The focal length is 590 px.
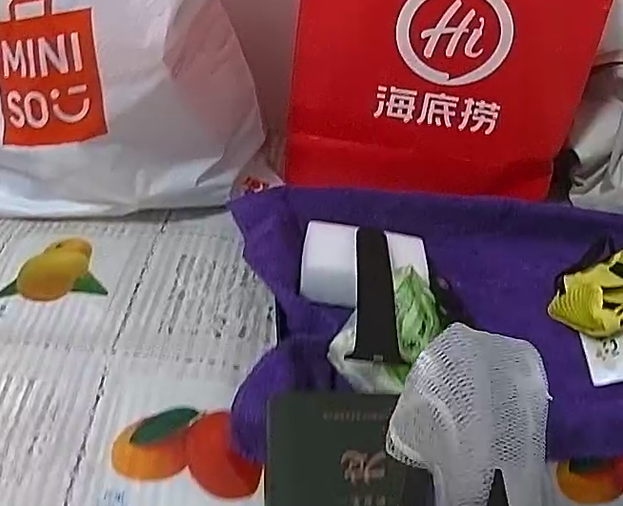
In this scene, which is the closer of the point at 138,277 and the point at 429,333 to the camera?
the point at 429,333

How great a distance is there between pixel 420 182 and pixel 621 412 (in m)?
0.256

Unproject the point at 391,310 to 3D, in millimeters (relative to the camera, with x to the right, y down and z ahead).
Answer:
(43, 31, 314)

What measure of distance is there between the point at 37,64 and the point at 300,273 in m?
0.223

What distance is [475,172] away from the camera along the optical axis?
468 mm

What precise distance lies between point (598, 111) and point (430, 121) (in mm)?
166

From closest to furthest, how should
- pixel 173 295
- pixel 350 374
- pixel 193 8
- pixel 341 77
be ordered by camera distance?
pixel 350 374
pixel 193 8
pixel 173 295
pixel 341 77

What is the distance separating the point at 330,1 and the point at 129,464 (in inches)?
12.85

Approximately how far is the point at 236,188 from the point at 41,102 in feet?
0.561

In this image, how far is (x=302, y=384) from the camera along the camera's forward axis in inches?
11.72

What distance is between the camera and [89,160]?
384mm

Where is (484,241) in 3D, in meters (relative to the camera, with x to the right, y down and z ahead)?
(0.135, -0.010, 0.449)

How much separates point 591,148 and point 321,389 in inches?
13.15

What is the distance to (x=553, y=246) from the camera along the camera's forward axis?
0.456m

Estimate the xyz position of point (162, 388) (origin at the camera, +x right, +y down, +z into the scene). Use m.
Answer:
(-0.088, 0.074, 0.323)

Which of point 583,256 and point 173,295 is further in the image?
point 583,256

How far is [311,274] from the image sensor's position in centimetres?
36.2

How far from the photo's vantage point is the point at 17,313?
1.182 ft

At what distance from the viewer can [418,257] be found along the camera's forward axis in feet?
1.251

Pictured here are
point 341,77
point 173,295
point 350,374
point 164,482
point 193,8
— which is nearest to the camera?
point 164,482

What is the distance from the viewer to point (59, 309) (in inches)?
14.36

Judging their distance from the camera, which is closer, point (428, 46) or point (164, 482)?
point (164, 482)

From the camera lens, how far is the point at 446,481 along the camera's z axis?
11.1 cm
